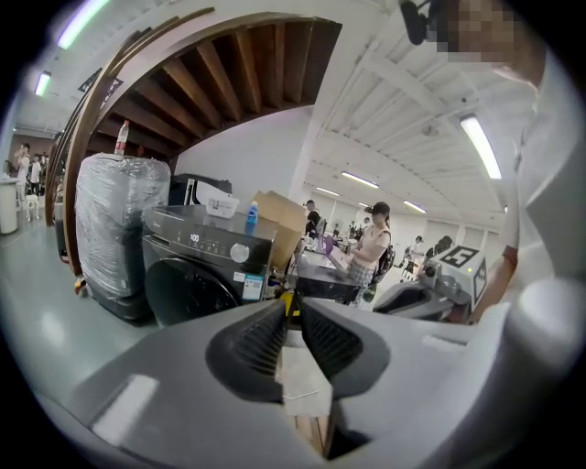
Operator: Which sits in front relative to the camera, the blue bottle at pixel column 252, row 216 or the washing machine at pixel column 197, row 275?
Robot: The washing machine
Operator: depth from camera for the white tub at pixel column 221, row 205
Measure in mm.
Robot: 618 mm
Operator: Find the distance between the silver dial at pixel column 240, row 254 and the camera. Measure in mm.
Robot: 447 mm
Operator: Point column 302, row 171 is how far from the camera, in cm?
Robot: 222.3 cm
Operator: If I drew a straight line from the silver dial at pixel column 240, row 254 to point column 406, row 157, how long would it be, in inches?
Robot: 130.8 in
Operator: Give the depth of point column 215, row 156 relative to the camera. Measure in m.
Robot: 1.587 m
